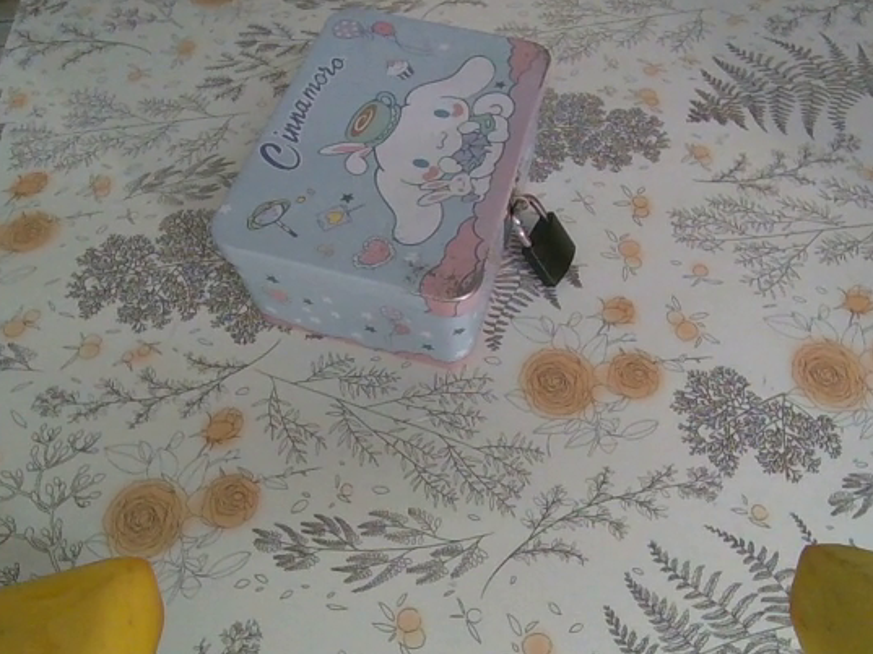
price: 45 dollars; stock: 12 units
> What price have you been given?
45 dollars
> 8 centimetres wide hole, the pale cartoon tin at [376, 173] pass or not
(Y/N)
N
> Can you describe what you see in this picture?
A pale blue Cinnamoroll-themed box with a dark padlock on its front sits on a cloth printed with flowers and ferns, with yellow gripper tips at the bottom corners.
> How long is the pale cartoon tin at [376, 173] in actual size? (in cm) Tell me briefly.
18.4 centimetres or so.
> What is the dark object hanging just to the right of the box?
It is a padlock with a metal shackle.
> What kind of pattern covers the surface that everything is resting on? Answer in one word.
Floral
